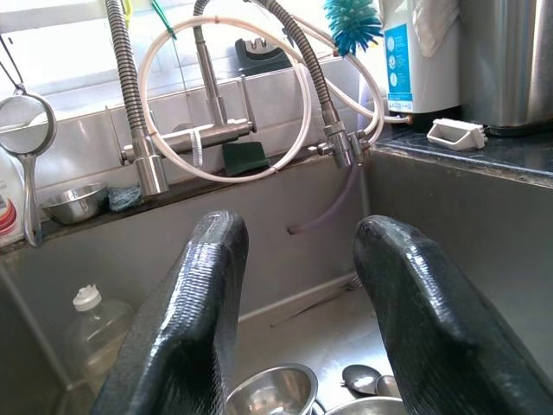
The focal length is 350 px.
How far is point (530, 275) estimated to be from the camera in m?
0.31

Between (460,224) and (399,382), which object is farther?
(460,224)

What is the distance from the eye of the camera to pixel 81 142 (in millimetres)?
457

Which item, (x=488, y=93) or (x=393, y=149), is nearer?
(x=488, y=93)

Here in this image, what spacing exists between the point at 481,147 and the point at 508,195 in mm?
80

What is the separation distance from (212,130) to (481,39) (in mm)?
342

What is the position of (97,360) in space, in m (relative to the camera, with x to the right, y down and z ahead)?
(-0.211, 0.180, 0.392)

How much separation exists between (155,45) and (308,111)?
0.23 m

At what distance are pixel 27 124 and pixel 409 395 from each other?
19.94 inches

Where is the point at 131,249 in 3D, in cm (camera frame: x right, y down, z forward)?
(-19.7, 6.0, 45.4)

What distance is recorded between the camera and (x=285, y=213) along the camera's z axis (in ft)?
1.69

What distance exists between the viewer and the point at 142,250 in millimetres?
459

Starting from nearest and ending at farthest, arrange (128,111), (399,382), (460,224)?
1. (399,382)
2. (128,111)
3. (460,224)

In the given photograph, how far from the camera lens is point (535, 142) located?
1.165 feet

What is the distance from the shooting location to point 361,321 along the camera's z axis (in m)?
0.49

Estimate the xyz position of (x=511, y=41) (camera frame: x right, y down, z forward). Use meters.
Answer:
(0.247, -0.174, 0.365)

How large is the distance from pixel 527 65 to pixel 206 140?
1.251 ft

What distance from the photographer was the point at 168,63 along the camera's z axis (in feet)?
1.53

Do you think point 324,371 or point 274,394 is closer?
point 274,394

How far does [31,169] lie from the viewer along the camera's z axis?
419 millimetres

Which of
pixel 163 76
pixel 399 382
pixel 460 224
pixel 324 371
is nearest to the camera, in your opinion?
pixel 399 382

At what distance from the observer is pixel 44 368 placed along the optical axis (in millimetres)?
428

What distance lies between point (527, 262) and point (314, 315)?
296 mm
